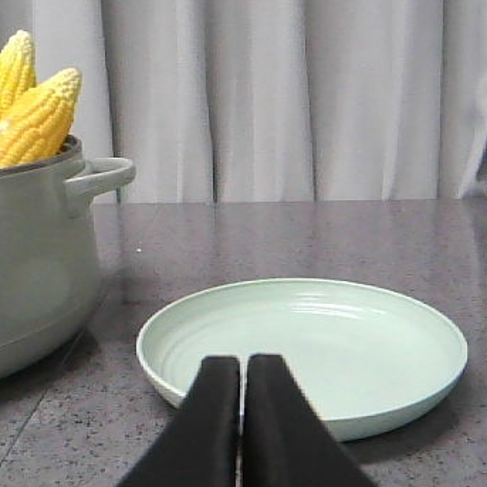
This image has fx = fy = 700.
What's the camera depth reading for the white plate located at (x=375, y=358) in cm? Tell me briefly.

Roughly 44.3 centimetres from the viewpoint.

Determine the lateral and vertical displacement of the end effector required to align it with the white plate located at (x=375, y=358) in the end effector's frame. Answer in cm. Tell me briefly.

You'd move 8.5 centimetres right and 16.3 centimetres down.

